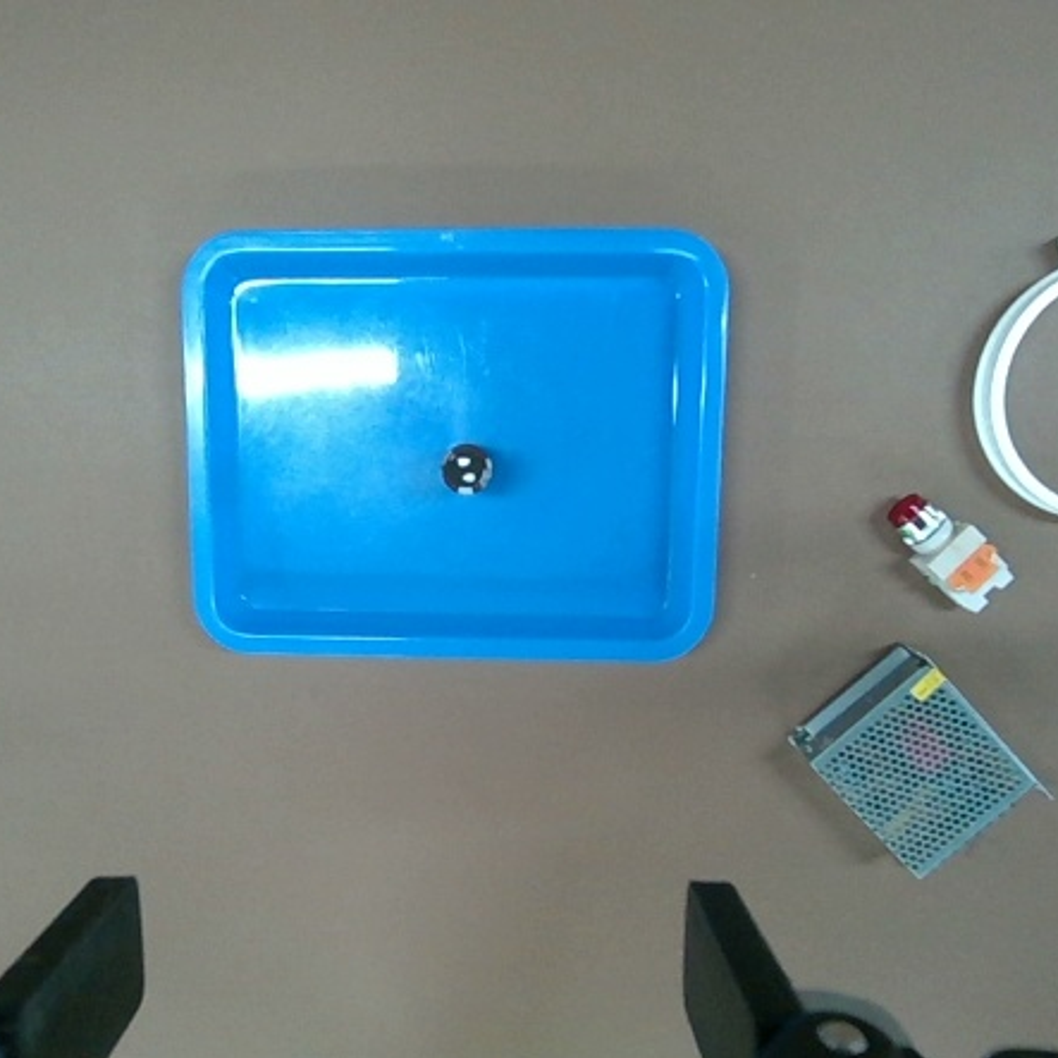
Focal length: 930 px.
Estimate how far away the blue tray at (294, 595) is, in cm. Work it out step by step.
Real size ≈ 33.5 cm
Opposite edges: (187, 446), (722, 446)
Size in pixels = 722 − 187 = 535 px
Depth = focal length × real size / size in pixels = 930 × 33.5 / 535 = 58.2 cm
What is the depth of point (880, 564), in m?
0.603
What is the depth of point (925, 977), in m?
0.647
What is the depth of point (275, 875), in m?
0.656
